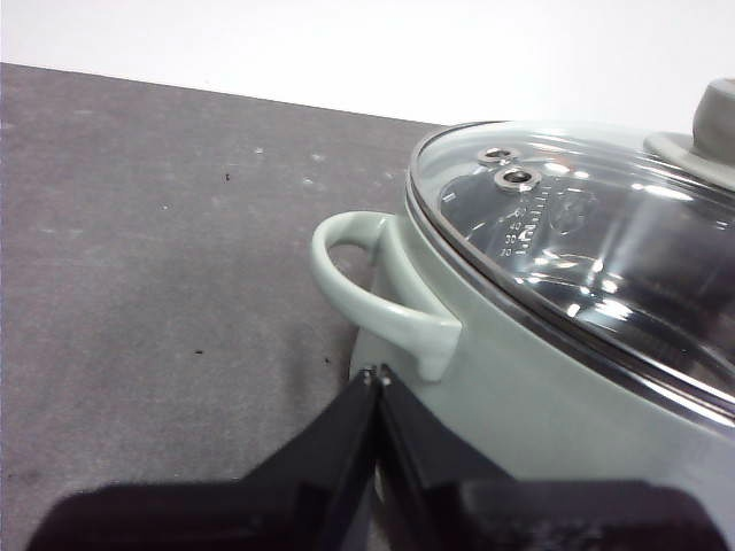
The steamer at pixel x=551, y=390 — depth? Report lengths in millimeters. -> ~155 millimeters
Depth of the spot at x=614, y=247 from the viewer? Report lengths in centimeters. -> ~30.1 centimeters
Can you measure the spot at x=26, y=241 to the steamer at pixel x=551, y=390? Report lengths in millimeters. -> ~349 millimeters
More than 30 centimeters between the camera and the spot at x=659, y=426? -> no
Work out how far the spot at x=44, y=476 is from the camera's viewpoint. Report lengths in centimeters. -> ~21.9 centimeters
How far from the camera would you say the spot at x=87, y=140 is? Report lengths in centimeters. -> ~50.0 centimeters
